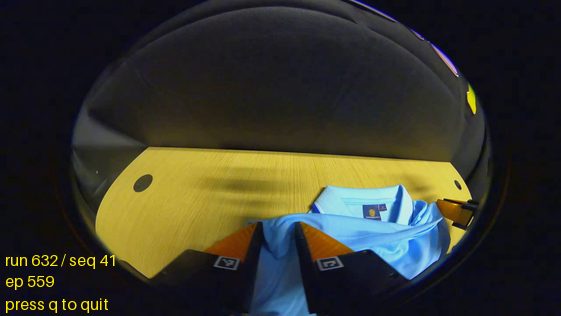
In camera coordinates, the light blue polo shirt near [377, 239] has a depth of 9.9 centimeters.
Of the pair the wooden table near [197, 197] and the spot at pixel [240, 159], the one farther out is the spot at pixel [240, 159].
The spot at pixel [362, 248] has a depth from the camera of 9.6 centimeters.
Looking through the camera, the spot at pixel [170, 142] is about 24.0 centimeters away.
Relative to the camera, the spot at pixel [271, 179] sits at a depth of 19.6 centimeters.
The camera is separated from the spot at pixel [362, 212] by 15.2 centimeters.
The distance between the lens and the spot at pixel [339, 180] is 19.6 centimeters.
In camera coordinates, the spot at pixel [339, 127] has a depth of 18.8 centimeters.
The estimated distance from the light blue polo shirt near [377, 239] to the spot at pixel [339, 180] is 11.6 centimeters.
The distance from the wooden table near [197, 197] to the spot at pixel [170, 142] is 18.2 centimeters.
